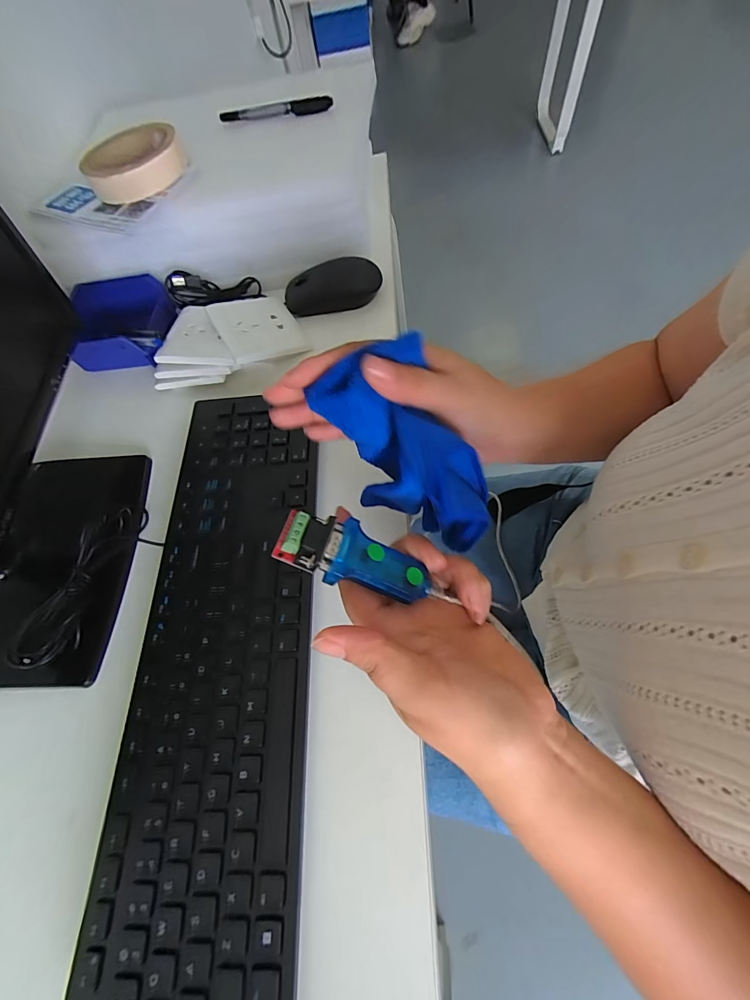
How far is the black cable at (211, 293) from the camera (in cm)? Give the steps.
Edges: (167, 291), (260, 281)
Actual size ~ 10.7 cm
Size in the image = sqrt((260 - 167)**2 + (291 - 281)**2) = 94 px
Focal length ~ 390 px
Distance from the camera = focal length * actual size / size in the image = 390 * 10.7 / 94 = 44.4 cm
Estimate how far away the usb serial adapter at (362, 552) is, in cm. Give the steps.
Edges: (284, 523), (430, 593)
Actual size ~ 8.9 cm
Size in the image = sqrt((430 - 284)**2 + (593 - 523)**2) = 162 px
Distance from the camera = focal length * actual size / size in the image = 390 * 8.9 / 162 = 21.4 cm
